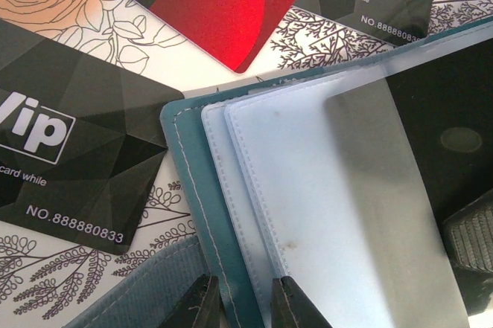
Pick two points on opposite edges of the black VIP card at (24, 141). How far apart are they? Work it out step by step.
Actual span: about 5.4 cm
Edges: (0, 219), (55, 42)
Span in pixels = sqrt((55 - 0)^2 + (219 - 42)^2) = 185 px
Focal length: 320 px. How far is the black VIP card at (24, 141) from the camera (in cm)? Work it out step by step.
Distance from the camera = focal length * actual span / span in pixels = 320 * 5.4 / 185 = 9.3 cm
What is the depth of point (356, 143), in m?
0.100
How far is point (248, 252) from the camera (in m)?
0.095
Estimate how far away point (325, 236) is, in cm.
9.8
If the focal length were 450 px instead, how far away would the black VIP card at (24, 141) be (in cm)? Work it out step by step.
Distance from the camera = focal length * actual span / span in pixels = 450 * 5.4 / 185 = 13.1 cm
